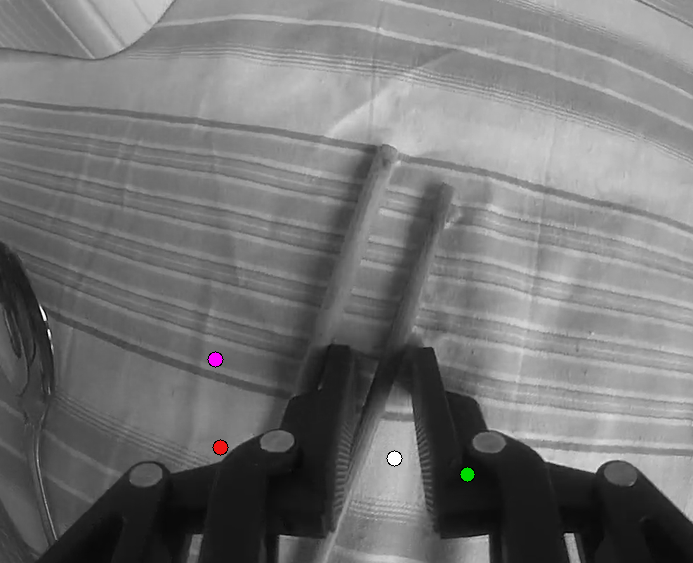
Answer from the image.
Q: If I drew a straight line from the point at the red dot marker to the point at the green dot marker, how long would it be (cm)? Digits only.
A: 7.7
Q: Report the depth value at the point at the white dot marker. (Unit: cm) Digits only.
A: 11.5
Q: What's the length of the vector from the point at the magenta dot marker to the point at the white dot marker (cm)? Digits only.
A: 5.9
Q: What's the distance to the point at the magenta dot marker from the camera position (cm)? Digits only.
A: 12.4
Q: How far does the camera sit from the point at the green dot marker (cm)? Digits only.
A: 7.4
